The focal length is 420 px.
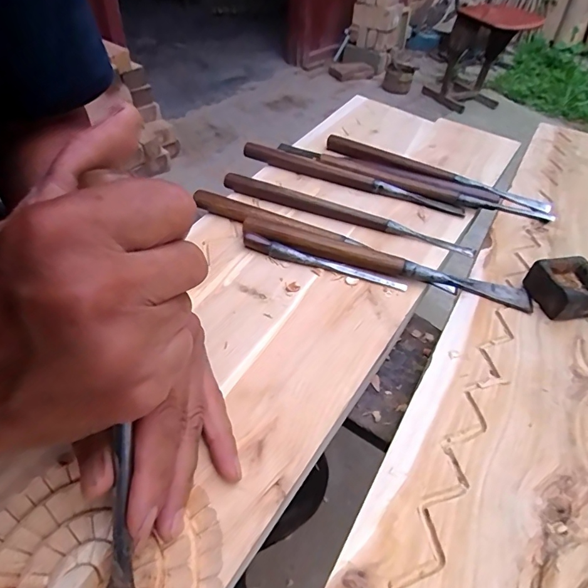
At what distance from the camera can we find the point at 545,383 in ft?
0.954

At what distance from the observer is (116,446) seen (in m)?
0.187

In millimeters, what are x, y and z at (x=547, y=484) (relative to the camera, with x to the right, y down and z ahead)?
(147, 110, 242)

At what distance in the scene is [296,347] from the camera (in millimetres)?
308

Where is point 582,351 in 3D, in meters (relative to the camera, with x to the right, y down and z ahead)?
(0.217, 0.043, 0.313)

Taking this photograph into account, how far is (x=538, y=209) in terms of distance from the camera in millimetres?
441

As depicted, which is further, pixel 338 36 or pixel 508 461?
pixel 338 36

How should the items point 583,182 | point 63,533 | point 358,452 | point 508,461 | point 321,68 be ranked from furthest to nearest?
1. point 321,68
2. point 358,452
3. point 583,182
4. point 508,461
5. point 63,533

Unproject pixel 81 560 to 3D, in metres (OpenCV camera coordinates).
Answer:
(-0.103, 0.129, 0.206)

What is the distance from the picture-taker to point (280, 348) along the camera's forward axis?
30.6cm

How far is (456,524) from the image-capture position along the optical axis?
22.5cm

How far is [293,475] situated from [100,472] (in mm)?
108

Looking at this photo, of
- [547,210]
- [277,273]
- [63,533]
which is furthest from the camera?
[547,210]

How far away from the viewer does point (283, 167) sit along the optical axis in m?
0.481

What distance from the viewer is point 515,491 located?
23.9 cm

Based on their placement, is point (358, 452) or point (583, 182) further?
point (358, 452)

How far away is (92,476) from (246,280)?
0.643ft

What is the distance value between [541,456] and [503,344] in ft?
0.282

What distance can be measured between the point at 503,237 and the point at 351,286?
0.170 meters

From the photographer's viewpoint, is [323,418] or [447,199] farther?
[447,199]

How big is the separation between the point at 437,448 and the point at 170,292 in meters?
0.188

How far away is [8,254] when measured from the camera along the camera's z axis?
0.131 m

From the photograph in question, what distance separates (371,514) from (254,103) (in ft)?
7.267
